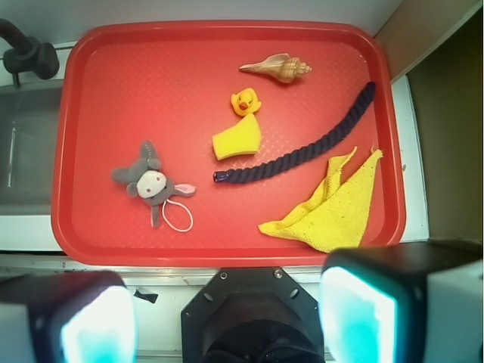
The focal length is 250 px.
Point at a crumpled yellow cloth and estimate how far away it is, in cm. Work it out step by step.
Position in the image: (333, 207)
Endpoints: (317, 187), (362, 235)
Span in pixels = √((362 − 317)² + (235 − 187)²) = 66 px
Physical span ≈ 7.6 cm
Distance = focal length × physical span ÷ span in pixels = 250 × 7.6 ÷ 66 = 28.8 cm
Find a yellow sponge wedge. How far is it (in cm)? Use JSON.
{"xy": [237, 139], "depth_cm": 27.6}
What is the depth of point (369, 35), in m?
0.317
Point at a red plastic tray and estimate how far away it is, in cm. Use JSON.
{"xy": [135, 68], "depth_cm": 31.5}
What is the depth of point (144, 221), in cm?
29.5
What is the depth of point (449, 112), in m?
0.275
